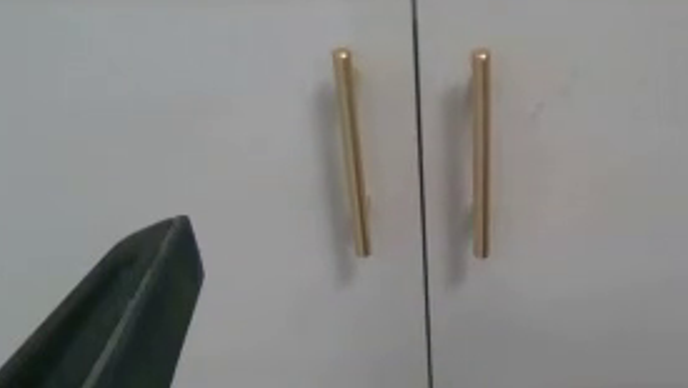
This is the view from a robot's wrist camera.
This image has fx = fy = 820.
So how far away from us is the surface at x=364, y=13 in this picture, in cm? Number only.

46.9

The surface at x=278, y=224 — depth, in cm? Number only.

55.8

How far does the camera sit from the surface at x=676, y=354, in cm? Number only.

58.4

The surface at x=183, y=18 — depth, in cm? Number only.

48.5

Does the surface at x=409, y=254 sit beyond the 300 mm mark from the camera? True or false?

True.

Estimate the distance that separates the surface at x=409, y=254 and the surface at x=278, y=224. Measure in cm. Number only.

9.0

